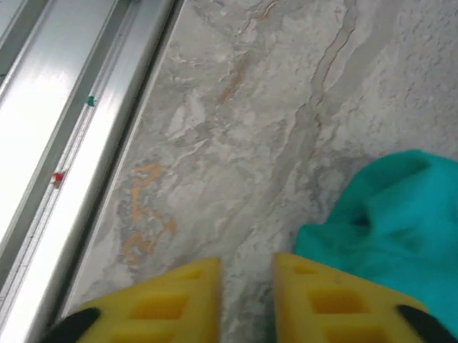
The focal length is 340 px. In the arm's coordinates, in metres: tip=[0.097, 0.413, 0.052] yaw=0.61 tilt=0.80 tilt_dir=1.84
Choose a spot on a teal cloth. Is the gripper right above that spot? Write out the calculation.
Teal cloth: at (422, 225)
Spot straight below the gripper: (218, 267)
Error right in the image: about 0.060 m
Error up in the image: about 0.011 m
Image right, in the arm's axes = (cos(yaw), sin(yaw)) = (cos(0.61), sin(0.61)) = (0.820, 0.573)
Image up, in the arm's axes = (-sin(yaw), cos(yaw)) = (-0.573, 0.820)
Move = error right * image right + error up * image up = 0.060 * (0.820, 0.573) + 0.011 * (-0.573, 0.820) = (0.043, 0.043) m
New position = tip + move = (0.097, 0.413) + (0.043, 0.043) = (0.140, 0.456) m
Length of the move = sqrt(0.043^2 + 0.043^2) = 0.061 m
Lined up (within 0.02 m)? 0.061 >= 0.02, so no
